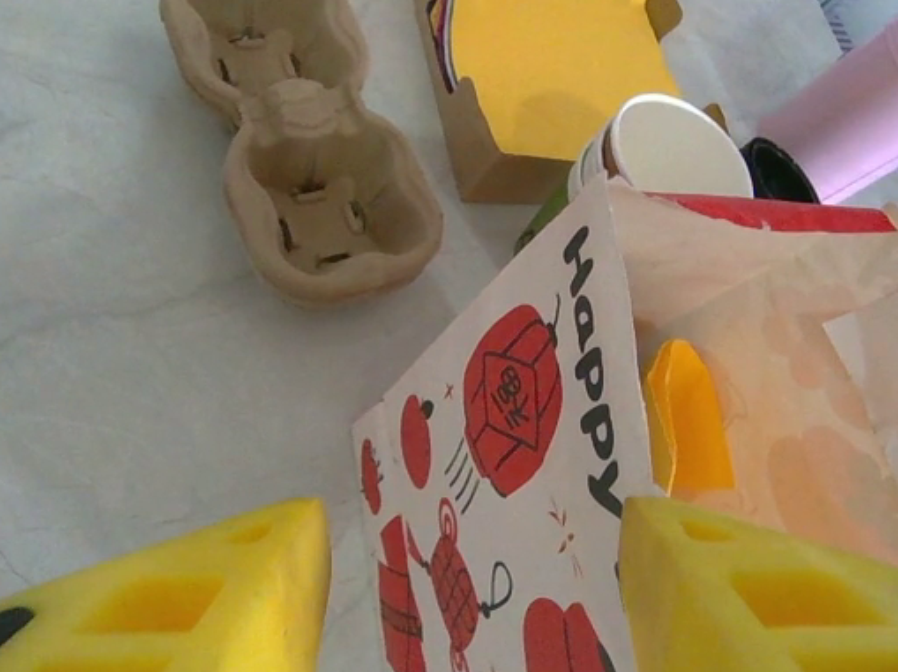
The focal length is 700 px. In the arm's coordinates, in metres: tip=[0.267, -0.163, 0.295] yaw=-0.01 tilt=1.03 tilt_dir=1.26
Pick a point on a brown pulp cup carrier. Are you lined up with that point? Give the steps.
Brown pulp cup carrier: pixel (330, 200)
Spot straight below the gripper: (211, 620)
Gap right in the image ≈ 0.029 m
Gap up in the image ≈ 0.220 m
Image right, in the arm's axes = (cos(yaw), sin(yaw)) = (cos(-0.01), sin(-0.01)) = (1.000, -0.010)
Image up, in the arm's axes = (-sin(yaw), cos(yaw)) = (0.010, 1.000)
Move = gap right · image right + gap up · image up = 0.029 · (1.000, -0.010) + 0.220 · (0.010, 1.000) = (0.031, 0.220) m
Target = tip + move = (0.267, -0.163) + (0.031, 0.220) = (0.298, 0.057) m
Length of the move = √(0.031² + 0.220²) = 0.222 m
Lined up (within 0.02 m)? 0.222 ≥ 0.02, so no
